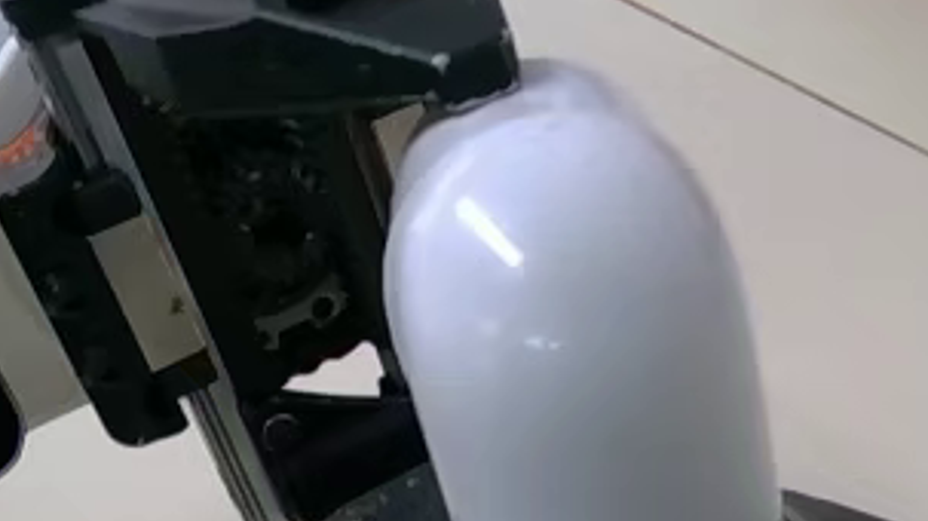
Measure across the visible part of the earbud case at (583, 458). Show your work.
True size ~ 2.1 cm
Endpoints: (444, 503), (765, 401)
Size in pixels = sqrt((765 - 444)**2 + (503 - 401)**2) = 337 px
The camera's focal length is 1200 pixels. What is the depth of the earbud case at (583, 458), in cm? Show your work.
Distance from the camera = focal length * true size / size in pixels = 1200 * 2.1 / 337 = 7.5 cm
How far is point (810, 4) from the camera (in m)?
0.47
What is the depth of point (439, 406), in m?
0.07
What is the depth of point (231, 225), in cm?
15.7
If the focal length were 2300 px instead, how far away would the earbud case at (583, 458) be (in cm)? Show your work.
Distance from the camera = focal length * true size / size in pixels = 2300 * 2.1 / 337 = 14.3 cm
